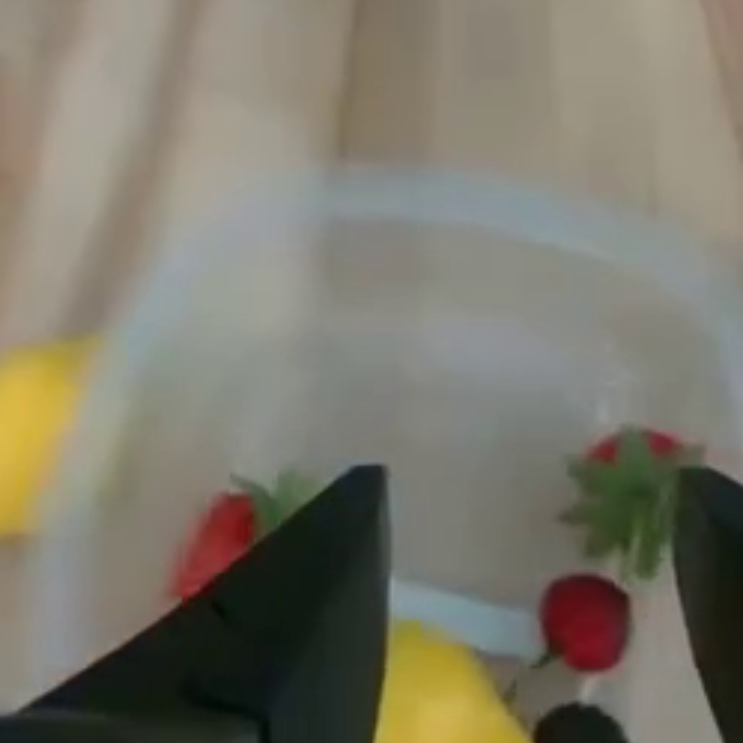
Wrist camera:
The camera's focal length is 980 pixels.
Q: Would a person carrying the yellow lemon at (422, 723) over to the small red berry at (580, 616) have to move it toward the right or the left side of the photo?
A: right
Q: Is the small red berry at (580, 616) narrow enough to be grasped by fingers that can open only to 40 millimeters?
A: yes
